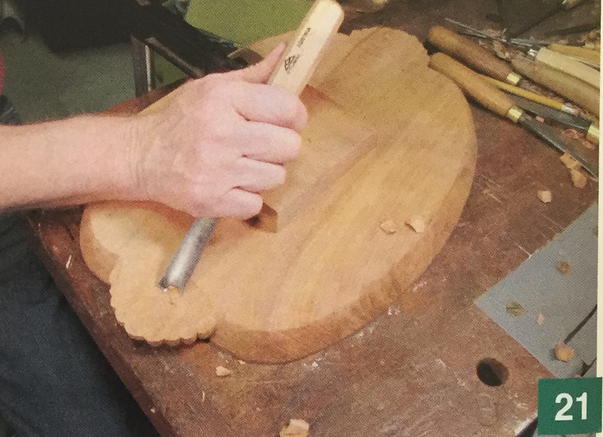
- How far away from the viewer does the wood carving chisel at x=502, y=105 sit in centimetres? Leave out the unit.
= 77.1
- Is the wood chip at x=574, y=170 more than 40 centimeters from where the picture was taken?
= yes
- Estimate the real-world distance between the surface at x=127, y=276 and the wooden tool handle at x=471, y=54. (Unit: centimetres) Leave out the unit.
= 43.5
- Of the wooden tool handle at x=471, y=54 and the surface at x=127, y=276, which has the smaller depth?
= surface at x=127, y=276
- From the camera, how far is the surface at x=45, y=239 in centimetres? Leave out the unit.
= 68.1
